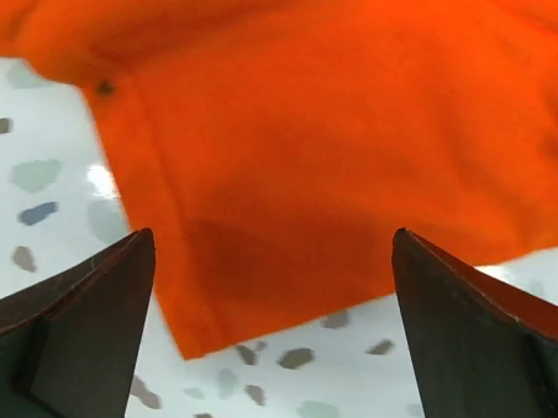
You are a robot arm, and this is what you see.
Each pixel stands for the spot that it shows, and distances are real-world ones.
Question: how far point x=89, y=81 from point x=428, y=130
Tell me briefly.
Answer: I'd say 0.114 m.

Question: What's the range from the camera to point x=527, y=255? Tell me briefly.
Answer: Maybe 0.171 m.

Question: Please identify which of point x=428, y=130 and point x=249, y=391 is nearest the camera. Tell me briefly.
Answer: Point x=428, y=130 is in front.

Question: For this image, determine the depth of point x=89, y=81. Tell me briefly.
Answer: Maybe 0.159 m.

Question: I want to know how far point x=384, y=169 is from the camera. Tell me briefly.
Answer: Close to 0.164 m.

Question: From the camera, how far is point x=169, y=297? Tell me briefly.
Answer: I'd estimate 0.181 m.

Question: Now find how far point x=494, y=215 is from point x=527, y=255. Tell me briefly.
Answer: Estimated: 0.021 m.

Question: Tell me the distance from the viewpoint to point x=494, y=215. Tell me briefly.
Answer: The depth is 0.165 m.

